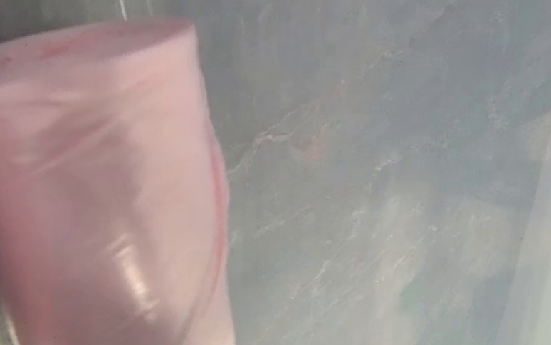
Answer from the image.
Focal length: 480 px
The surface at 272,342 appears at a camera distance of 19.1 centimeters.
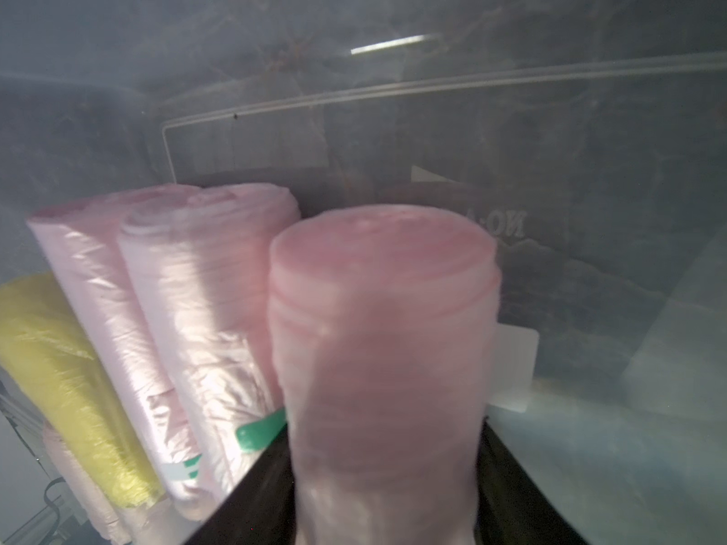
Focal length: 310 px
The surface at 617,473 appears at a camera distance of 9.5 centimeters.
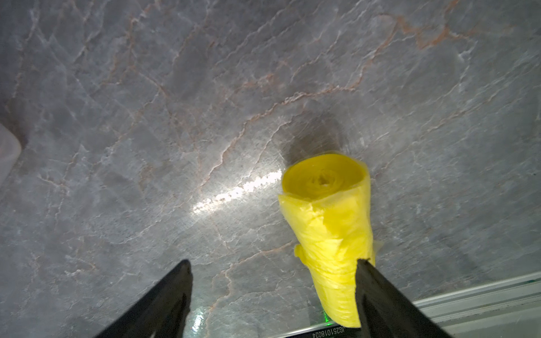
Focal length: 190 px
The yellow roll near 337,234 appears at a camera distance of 10.0 centimeters.
